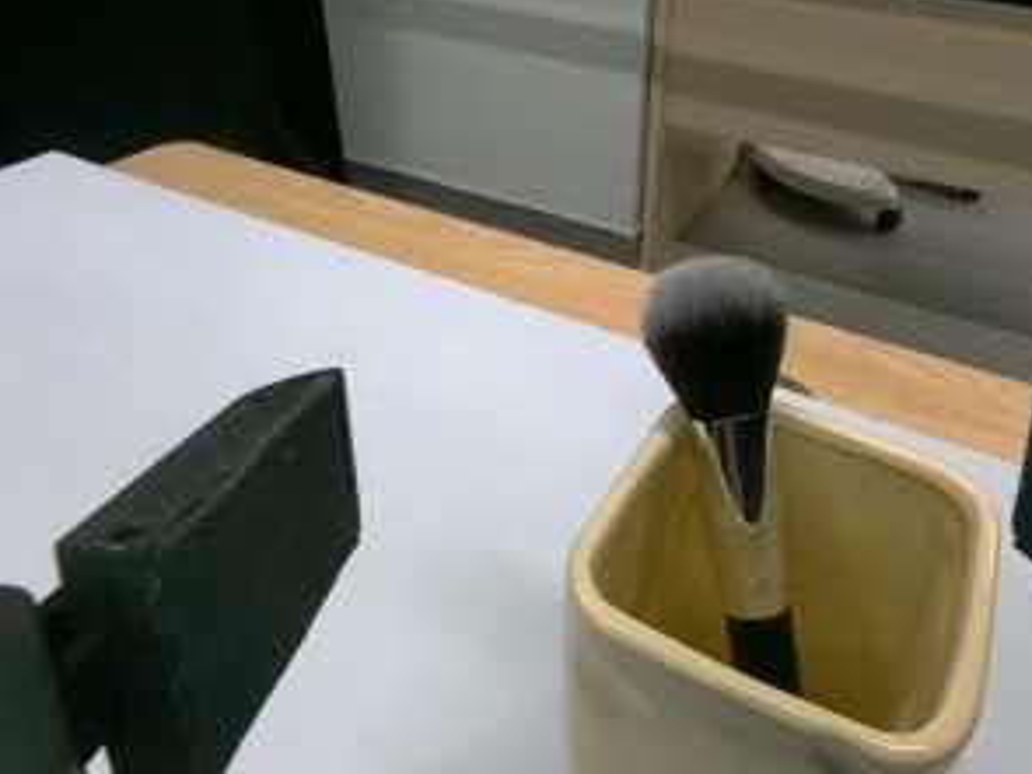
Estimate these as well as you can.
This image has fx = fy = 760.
<question>Measuring sideways from the makeup brush at (718, 299), which edge of the frame, left or right, could a ruler reach only in the longest distance?
A: left
B: right</question>
<answer>A</answer>
<question>If a horizontal line sweeps up the photo from its bottom edge, which would it touch first, the makeup brush at (718, 299) or the stiff metal ferrule at (732, 467)?
A: the stiff metal ferrule
B: the makeup brush</question>
<answer>A</answer>
